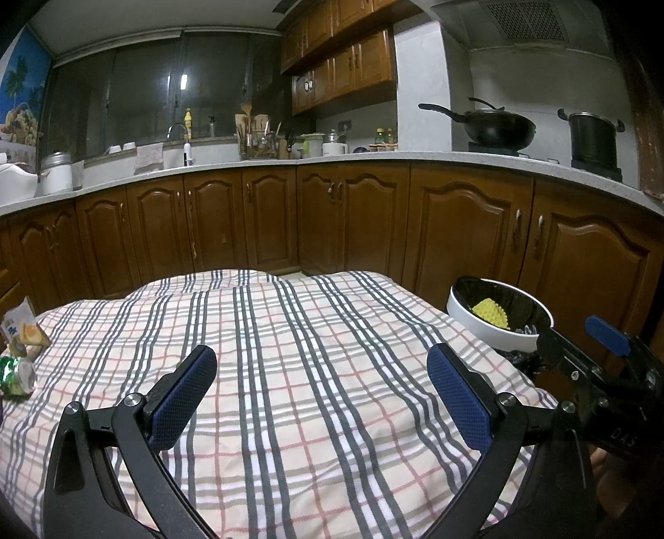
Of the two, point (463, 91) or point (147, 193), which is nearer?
point (463, 91)

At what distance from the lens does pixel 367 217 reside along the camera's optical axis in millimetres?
1076

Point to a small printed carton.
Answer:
(23,330)

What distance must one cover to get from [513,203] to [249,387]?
28.76 inches

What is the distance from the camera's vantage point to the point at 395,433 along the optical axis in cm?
18.5

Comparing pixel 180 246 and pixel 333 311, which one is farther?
pixel 180 246

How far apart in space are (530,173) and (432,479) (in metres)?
0.699

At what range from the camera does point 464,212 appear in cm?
68.2

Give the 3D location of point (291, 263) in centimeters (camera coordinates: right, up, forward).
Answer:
(-19.6, 6.4, 174.4)

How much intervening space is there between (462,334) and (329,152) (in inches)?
61.34

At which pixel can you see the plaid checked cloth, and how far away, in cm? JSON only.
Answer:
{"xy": [291, 373], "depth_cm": 27.3}

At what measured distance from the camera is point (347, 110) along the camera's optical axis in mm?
1745

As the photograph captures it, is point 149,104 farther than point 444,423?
Yes

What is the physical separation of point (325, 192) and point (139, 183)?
1.044 meters

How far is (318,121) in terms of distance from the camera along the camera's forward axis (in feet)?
6.968

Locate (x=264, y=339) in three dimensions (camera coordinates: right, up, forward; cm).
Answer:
(-7.4, -9.0, 33.2)

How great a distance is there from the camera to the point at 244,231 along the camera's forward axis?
4.932 feet

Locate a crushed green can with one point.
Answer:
(17, 375)

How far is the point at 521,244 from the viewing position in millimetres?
536

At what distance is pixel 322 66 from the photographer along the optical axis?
1.444 m
